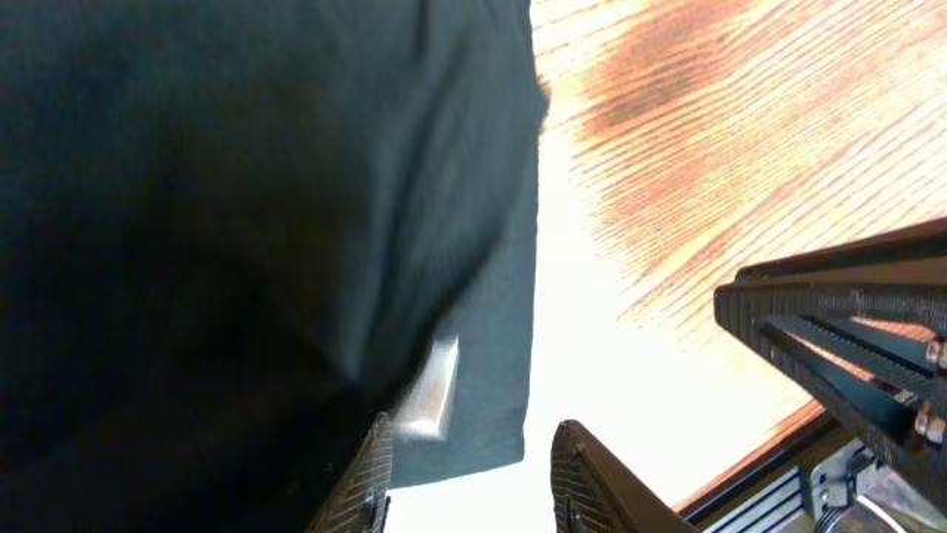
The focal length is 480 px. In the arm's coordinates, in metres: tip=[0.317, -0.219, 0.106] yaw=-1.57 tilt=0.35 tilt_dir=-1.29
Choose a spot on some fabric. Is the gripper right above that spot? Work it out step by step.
Fabric: pixel (268, 156)
Going straight down, the gripper lands at: (384, 261)
Offset right in the image: about -0.037 m
Offset up in the image: about 0.042 m
Image right, in the arm's axes = (cos(yaw), sin(yaw)) = (cos(-1.57), sin(-1.57)) = (0.001, -1.000)
Image up, in the arm's axes = (-sin(yaw), cos(yaw)) = (1.000, 0.001)
Move = offset right * image right + offset up * image up = -0.037 * (0.001, -1.000) + 0.042 * (1.000, 0.001) = (0.042, 0.037) m
Goal = tip + move = (0.317, -0.219) + (0.042, 0.037) = (0.359, -0.182) m
Length of the move = sqrt(0.042^2 + 0.037^2) = 0.056 m
Lined up (within 0.02 m)? 0.056 >= 0.02, so no
